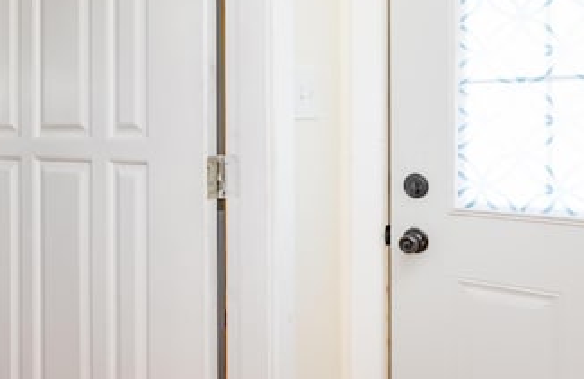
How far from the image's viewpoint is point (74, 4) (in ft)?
4.77

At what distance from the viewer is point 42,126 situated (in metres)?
1.55

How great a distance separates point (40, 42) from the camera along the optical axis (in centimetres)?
153

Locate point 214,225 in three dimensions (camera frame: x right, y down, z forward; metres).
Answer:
(-0.19, 0.08, 1.40)

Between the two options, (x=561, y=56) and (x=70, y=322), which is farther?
(x=70, y=322)

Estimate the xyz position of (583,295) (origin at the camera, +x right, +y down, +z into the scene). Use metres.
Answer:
(0.61, 0.22, 1.35)

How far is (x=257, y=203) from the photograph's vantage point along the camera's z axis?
53.0 inches

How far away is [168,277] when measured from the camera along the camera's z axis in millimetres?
1431

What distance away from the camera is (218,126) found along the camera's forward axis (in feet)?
4.54

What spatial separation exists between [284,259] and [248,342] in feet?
0.67

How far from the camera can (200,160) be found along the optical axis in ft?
4.44

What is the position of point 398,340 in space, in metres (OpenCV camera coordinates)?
(0.26, 0.37, 1.56)

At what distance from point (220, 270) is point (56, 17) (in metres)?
0.80

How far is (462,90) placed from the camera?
4.66ft

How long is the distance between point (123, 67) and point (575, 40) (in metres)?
1.04

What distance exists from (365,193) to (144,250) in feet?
1.90

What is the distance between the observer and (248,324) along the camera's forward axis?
4.54 feet

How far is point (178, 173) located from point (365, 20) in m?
0.62

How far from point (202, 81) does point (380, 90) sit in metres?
0.46
